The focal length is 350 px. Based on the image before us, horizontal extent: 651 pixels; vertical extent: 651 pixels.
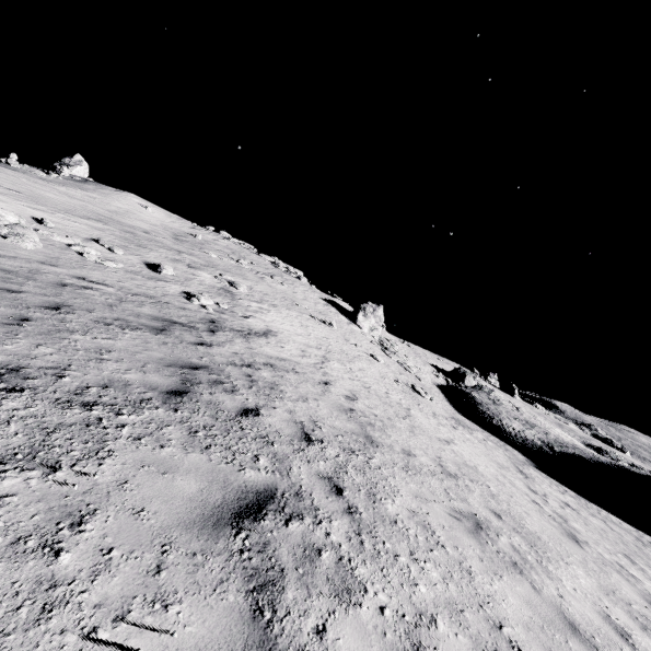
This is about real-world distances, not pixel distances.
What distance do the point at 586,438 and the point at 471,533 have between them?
2559 inches

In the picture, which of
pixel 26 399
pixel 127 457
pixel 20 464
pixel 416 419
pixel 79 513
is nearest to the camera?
pixel 79 513

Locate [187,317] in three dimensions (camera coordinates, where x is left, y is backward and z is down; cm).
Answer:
(462, -1186, -24)

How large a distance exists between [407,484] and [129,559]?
4.65 metres

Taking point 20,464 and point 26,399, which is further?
point 26,399

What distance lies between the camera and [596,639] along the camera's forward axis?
3992mm

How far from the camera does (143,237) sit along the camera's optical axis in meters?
22.4

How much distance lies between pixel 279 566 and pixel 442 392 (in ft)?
97.3

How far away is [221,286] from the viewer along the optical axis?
20328 mm

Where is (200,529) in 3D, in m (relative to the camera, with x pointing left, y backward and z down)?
(1.06, -2.97, 1.73)

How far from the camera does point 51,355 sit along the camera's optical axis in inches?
199

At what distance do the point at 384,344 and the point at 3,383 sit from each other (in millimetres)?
29820

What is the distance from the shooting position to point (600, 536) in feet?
32.3

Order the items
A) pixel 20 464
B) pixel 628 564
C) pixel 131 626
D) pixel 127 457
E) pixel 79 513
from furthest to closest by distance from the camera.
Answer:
pixel 628 564 → pixel 127 457 → pixel 20 464 → pixel 79 513 → pixel 131 626

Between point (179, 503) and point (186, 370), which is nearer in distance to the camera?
point (179, 503)

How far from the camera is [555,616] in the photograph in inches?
160

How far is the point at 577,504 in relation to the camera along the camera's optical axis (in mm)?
14582

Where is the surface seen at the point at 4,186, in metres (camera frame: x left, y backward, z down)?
(15.03, -16.79, -6.50)

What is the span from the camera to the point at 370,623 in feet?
8.99

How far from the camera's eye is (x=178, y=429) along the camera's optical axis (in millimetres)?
4408

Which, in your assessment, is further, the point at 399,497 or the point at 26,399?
the point at 399,497

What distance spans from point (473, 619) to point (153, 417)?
411cm

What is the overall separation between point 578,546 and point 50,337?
1090 cm
